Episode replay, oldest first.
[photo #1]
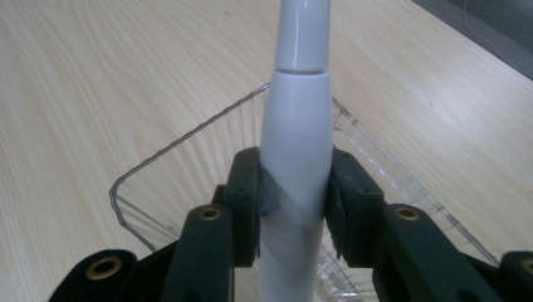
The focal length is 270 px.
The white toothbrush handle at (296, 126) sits 3.2 inches from the camera.
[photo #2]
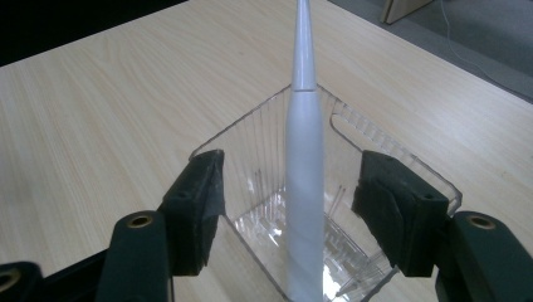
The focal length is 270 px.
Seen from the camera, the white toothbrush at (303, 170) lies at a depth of 6.1 inches.
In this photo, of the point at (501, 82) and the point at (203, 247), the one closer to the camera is the point at (203, 247).
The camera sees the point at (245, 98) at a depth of 13.0 inches.
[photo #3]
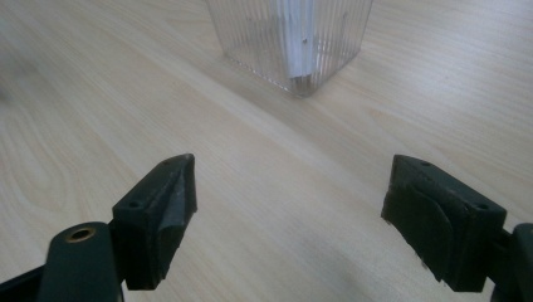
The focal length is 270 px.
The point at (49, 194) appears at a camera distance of 7.4 inches.
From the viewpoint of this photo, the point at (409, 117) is 7.6 inches away.
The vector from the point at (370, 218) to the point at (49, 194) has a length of 8.3 inches.
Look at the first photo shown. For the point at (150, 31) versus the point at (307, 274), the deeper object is the point at (150, 31).
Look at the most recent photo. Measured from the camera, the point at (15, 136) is 8.8 inches away.
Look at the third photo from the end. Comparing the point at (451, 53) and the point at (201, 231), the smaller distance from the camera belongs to the point at (201, 231).
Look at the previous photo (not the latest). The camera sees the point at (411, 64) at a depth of 14.3 inches.
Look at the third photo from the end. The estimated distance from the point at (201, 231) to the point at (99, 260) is 0.9 inches.
